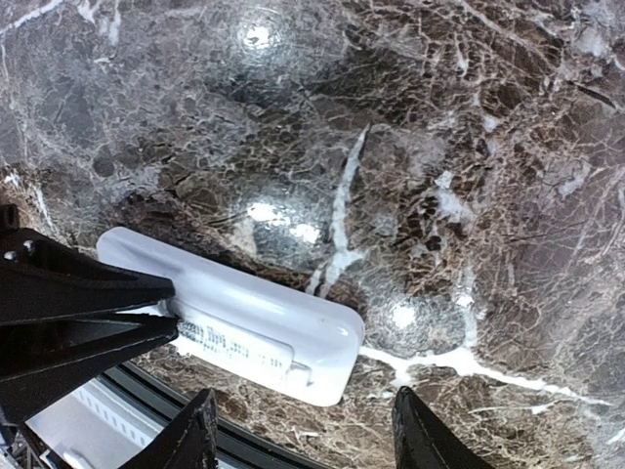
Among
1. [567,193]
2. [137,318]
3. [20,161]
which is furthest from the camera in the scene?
[20,161]

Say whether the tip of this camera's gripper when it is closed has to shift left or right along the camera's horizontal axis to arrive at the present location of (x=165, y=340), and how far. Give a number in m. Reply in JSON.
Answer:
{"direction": "left", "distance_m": 0.053}

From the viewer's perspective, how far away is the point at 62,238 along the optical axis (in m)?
0.17

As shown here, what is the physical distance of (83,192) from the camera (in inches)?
6.13

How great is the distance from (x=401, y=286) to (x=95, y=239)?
161 mm

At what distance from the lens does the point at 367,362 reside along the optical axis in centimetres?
13.6

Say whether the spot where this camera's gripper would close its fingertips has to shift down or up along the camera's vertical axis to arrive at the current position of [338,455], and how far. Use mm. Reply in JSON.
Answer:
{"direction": "down", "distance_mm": 77}

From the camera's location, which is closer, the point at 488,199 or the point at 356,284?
the point at 488,199

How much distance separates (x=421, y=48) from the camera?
0.299 ft

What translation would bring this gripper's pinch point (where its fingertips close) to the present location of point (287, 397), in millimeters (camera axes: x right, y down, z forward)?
(-9, 31, 65)

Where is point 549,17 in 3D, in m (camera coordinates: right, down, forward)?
(0.081, -0.072, 0.073)

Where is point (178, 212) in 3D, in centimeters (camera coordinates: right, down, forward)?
(-5.5, -1.0, 13.9)

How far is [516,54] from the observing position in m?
0.08

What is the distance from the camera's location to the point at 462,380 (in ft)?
0.41

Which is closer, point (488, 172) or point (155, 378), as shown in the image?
point (488, 172)

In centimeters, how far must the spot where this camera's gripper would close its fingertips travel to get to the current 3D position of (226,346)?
4.5

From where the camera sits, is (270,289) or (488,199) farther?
(270,289)

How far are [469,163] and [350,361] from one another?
8.0cm

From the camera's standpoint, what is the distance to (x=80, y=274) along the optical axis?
114 mm

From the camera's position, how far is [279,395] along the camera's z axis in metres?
0.16

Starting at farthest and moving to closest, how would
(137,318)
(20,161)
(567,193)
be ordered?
(20,161)
(137,318)
(567,193)

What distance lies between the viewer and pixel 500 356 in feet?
0.38

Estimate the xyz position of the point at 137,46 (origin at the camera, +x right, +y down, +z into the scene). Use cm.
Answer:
(-7.3, -8.2, 11.8)

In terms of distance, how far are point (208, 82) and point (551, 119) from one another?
0.12 metres

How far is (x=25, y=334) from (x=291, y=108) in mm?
121

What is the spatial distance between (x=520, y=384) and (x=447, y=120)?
118 millimetres

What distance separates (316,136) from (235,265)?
6.4cm
